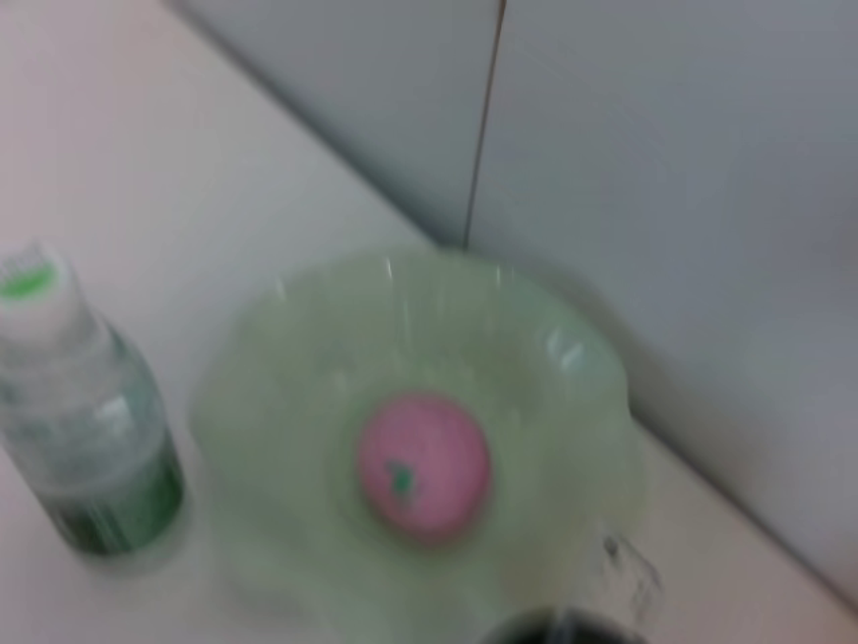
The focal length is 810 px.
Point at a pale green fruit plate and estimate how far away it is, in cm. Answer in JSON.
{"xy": [563, 376], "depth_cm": 43.2}
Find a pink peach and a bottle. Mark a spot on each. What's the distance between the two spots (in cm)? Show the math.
Pink peach: at (422, 463), depth: about 38.0 cm
Bottle: at (81, 430), depth: about 30.3 cm
Gap in the image plane: about 12.8 cm
Depth gap = 38.0 - 30.3 = 7.7 cm
Straight-line distance = sqrt(gap in the image plane^2 + depth gap^2) = sqrt(12.8^2 + 7.7^2) = 14.9 cm
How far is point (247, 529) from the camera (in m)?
0.369
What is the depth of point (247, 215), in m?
0.535
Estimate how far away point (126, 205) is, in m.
0.530
